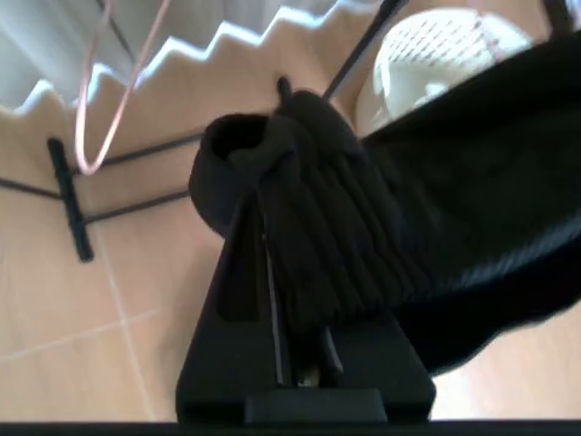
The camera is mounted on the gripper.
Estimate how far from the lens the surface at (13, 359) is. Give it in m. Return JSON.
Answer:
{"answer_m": 1.12}
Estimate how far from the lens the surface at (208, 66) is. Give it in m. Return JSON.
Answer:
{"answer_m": 1.28}
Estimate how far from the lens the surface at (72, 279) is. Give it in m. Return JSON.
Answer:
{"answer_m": 1.17}
